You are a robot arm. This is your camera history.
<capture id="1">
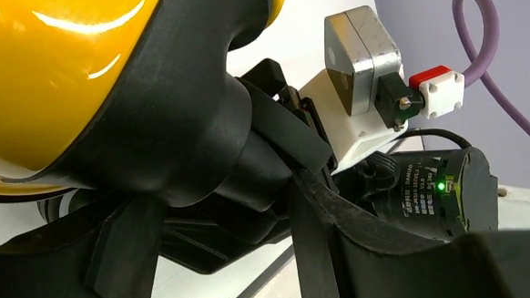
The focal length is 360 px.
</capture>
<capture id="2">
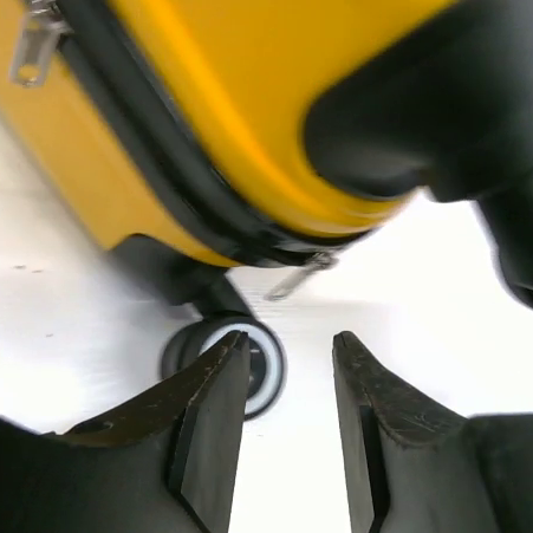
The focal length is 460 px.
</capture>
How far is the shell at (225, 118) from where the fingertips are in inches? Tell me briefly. Around 2.7 inches to the shell at (225, 118).
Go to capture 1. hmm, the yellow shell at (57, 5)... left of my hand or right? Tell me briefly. The yellow shell at (57, 5)? left.
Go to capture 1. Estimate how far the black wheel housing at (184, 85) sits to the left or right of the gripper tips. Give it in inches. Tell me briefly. Roughly 0.3 inches left.
